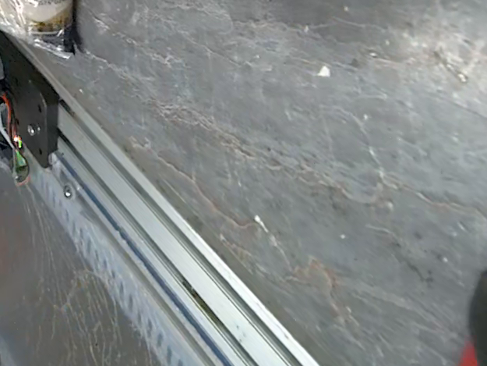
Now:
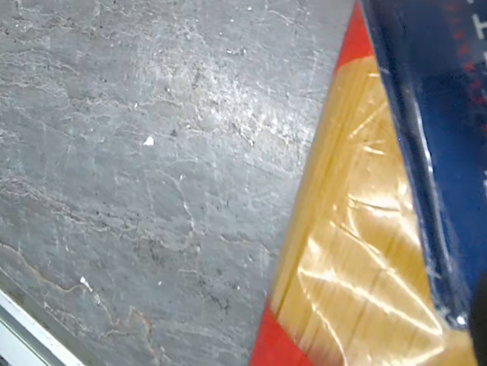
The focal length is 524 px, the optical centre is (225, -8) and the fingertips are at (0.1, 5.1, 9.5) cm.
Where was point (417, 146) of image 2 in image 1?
out of view
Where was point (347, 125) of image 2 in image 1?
out of view
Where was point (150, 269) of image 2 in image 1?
[331, 219]
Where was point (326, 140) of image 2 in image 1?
out of view
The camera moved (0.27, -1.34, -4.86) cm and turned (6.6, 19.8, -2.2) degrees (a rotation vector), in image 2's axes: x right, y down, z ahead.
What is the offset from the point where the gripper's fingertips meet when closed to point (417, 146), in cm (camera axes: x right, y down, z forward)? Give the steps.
In image 1: out of view, so can't triangulate
Depth ≈ 13.1 cm
Right of the camera ≈ 4.8 cm
Down from the camera ≈ 3.6 cm
From the fingertips = (right, down, depth) − fingertips = (4.8, 3.6, 13.1) − (0.1, 5.1, 9.5) = (4.7, -1.5, 3.6) cm
Between the fingers? no
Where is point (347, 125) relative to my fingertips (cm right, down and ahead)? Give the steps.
In image 1: out of view, so can't triangulate
Depth ≈ 18.0 cm
Right of the camera ≈ 4.2 cm
Down from the camera ≈ 4.3 cm
From the fingertips = (right, down, depth) − fingertips = (4.2, 4.3, 18.0) − (0.1, 5.1, 9.5) = (4.1, -0.8, 8.5) cm
Between the fingers? no
